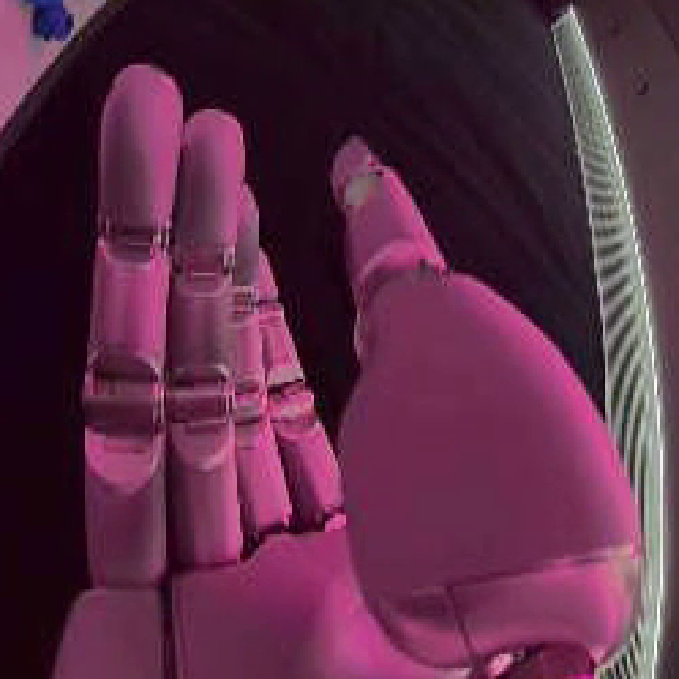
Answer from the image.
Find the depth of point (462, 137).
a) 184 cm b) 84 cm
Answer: b
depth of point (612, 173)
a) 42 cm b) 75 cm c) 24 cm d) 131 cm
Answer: d
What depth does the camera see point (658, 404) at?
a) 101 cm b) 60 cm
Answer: a
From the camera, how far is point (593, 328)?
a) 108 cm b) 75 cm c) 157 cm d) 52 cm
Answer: a
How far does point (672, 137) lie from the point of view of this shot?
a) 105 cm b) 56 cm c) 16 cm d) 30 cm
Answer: a
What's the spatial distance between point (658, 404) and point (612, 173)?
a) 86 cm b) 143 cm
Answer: a
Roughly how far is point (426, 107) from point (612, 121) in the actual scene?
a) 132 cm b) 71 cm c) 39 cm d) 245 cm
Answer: a
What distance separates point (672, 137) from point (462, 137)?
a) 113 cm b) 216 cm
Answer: a
